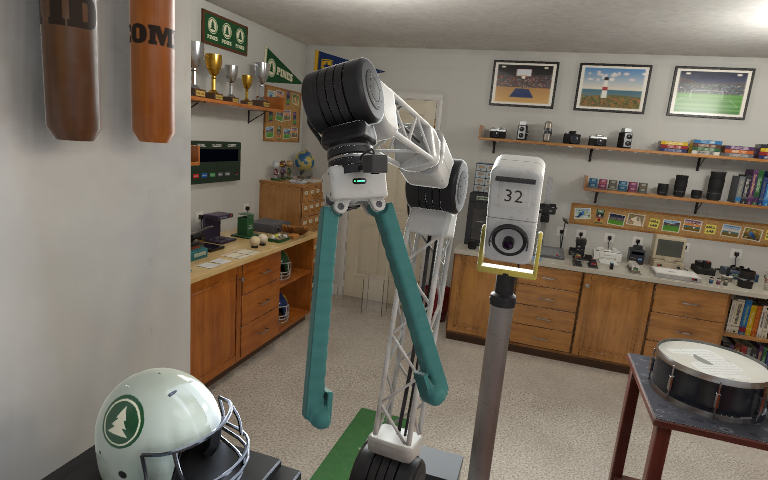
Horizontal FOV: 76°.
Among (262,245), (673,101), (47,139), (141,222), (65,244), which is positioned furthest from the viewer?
(673,101)

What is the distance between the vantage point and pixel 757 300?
357.8 cm

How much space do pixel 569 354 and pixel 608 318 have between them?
415 mm

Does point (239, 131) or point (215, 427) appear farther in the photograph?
point (239, 131)

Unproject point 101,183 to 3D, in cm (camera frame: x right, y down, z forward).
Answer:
(-41.0, -8.2, 71.6)

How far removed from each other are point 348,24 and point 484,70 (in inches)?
50.88

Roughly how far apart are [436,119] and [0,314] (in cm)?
417.6

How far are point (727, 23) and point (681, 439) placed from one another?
2475mm

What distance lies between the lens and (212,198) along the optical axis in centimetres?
373.2

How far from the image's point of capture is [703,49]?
357.8 cm

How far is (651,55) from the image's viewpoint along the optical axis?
3.901m

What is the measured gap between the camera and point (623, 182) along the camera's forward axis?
4.006 meters

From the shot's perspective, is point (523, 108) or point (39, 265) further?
point (523, 108)

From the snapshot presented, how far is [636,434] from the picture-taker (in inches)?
117.29

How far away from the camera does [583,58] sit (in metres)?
4.052

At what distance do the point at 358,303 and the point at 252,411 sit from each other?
83.14 inches

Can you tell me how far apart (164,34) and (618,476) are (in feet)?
7.914

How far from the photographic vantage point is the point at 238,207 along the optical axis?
13.361 feet

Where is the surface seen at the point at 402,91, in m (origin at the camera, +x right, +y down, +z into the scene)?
(0.171, -1.372, 4.557)

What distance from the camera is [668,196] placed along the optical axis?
3855 millimetres

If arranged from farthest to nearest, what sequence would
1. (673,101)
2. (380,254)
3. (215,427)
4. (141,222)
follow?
(380,254) → (673,101) → (141,222) → (215,427)

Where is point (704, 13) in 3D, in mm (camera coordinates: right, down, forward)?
(1771, -1252, 2726)

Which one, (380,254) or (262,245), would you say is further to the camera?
(380,254)
